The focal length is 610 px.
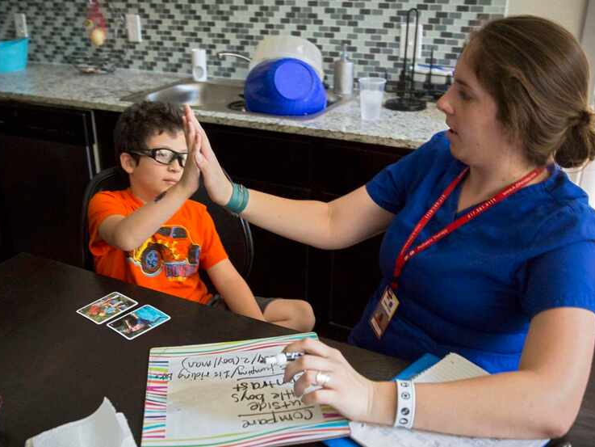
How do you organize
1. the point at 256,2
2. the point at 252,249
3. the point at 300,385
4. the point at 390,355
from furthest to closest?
1. the point at 256,2
2. the point at 252,249
3. the point at 390,355
4. the point at 300,385

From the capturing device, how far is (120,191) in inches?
63.2

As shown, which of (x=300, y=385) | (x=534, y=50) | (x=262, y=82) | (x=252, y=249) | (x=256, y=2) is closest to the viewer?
(x=300, y=385)

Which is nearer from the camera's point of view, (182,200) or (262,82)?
(182,200)

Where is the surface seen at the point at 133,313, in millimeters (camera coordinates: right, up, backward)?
(-319, -175, -1194)

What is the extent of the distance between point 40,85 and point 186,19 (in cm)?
75

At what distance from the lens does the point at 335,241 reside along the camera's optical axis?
1.50 m

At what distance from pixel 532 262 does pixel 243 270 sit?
2.76 ft

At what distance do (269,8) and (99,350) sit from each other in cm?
211

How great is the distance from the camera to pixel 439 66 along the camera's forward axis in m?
2.56

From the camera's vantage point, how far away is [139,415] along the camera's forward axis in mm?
922

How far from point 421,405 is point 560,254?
36cm

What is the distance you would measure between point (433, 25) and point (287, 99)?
72 centimetres

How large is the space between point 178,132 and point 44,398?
795 millimetres

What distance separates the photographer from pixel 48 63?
337cm

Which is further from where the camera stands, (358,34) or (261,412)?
(358,34)

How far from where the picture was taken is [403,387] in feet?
2.94

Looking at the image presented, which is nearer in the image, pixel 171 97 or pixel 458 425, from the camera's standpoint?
pixel 458 425

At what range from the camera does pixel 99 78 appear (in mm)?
2951

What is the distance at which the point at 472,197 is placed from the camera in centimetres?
125

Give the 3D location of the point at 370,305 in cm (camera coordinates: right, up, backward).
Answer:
(17, -19, -144)

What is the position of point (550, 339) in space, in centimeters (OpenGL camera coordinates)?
(39, -18, -94)

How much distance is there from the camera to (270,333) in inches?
44.6
